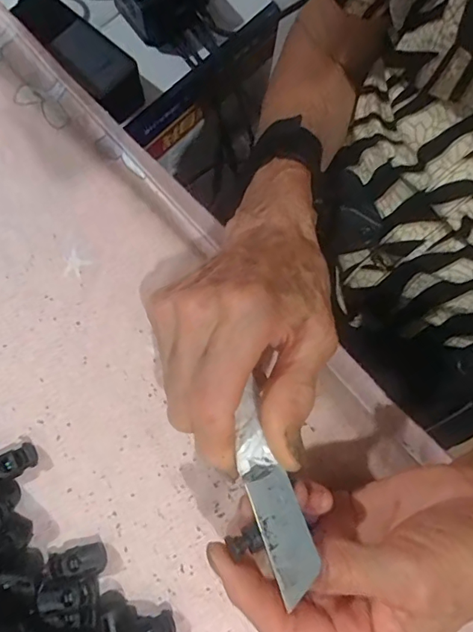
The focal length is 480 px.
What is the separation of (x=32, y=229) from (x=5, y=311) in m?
0.050

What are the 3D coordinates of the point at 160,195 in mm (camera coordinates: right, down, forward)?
(-48, -76, 300)

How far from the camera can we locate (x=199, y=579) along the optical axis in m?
0.234

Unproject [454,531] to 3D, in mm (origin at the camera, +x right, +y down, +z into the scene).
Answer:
(84, 83, 187)

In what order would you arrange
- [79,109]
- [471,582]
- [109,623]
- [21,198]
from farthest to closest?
[79,109], [21,198], [109,623], [471,582]

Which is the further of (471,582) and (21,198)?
(21,198)

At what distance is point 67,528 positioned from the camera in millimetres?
237

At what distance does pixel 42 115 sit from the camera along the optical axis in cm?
28.4

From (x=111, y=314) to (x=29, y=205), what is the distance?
82 mm

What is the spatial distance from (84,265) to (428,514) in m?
0.210

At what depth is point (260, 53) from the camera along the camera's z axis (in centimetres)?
53.8

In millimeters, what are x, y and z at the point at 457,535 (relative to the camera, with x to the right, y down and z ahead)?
(85, 85, 185)

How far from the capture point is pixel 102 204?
0.274 meters

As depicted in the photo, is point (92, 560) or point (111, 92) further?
point (111, 92)

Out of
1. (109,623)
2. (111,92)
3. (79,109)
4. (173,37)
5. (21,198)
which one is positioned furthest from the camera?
(173,37)

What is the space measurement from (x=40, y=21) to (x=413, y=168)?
416mm

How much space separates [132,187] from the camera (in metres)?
0.282

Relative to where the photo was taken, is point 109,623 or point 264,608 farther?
point 109,623

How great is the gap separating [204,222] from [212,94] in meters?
0.283

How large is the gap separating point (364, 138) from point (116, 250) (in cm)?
21.6

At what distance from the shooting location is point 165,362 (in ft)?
0.720

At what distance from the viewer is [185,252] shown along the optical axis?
27.4cm

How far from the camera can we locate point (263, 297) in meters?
0.192
